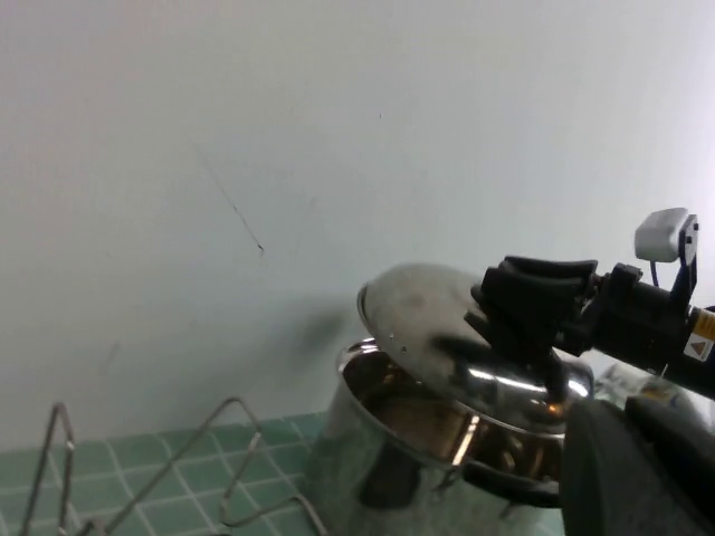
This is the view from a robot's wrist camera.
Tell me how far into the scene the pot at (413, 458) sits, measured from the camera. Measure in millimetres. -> About 533 mm
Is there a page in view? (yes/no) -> No
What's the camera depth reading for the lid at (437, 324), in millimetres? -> About 523 mm
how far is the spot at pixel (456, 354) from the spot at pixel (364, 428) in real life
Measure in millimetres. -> About 112 mm
